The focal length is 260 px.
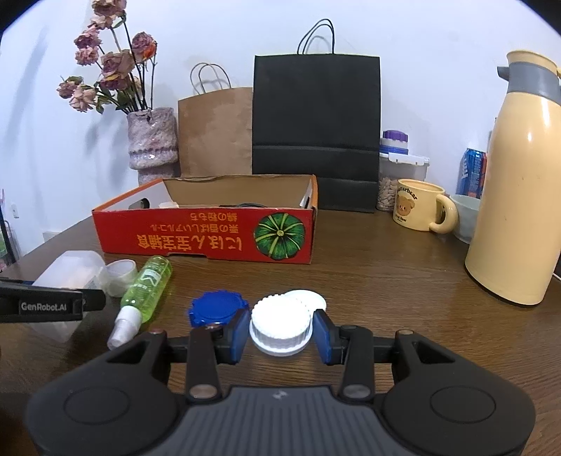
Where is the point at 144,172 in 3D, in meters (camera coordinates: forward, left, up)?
(0.562, 0.340, 0.202)

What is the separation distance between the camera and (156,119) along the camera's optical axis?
1.664ft

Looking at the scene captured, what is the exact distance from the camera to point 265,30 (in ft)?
1.51

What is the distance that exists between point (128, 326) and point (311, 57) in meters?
0.53

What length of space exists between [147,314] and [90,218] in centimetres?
50.9

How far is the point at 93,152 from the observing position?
68.4 centimetres

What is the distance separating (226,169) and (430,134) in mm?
500

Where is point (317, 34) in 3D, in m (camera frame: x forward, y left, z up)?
(0.451, -0.084, 0.517)

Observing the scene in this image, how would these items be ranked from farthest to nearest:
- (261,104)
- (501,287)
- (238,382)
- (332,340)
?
(261,104)
(501,287)
(238,382)
(332,340)

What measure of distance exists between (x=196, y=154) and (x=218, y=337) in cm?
57.6

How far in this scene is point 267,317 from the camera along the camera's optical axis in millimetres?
142

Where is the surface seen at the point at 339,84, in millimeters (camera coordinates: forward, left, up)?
(413, -111, 324)

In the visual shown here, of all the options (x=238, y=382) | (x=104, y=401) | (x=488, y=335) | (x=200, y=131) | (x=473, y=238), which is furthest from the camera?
(x=200, y=131)

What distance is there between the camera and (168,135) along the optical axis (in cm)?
54.9

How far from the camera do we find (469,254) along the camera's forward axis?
0.29 m

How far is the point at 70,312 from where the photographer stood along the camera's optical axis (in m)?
0.13

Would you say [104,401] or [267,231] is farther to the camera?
[267,231]

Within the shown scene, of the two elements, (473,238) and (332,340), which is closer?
(332,340)

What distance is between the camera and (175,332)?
8.21 inches

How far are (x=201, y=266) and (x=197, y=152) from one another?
1.239 ft

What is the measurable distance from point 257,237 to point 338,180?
269 mm

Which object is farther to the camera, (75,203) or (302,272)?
(75,203)

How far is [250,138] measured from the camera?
53.6 cm
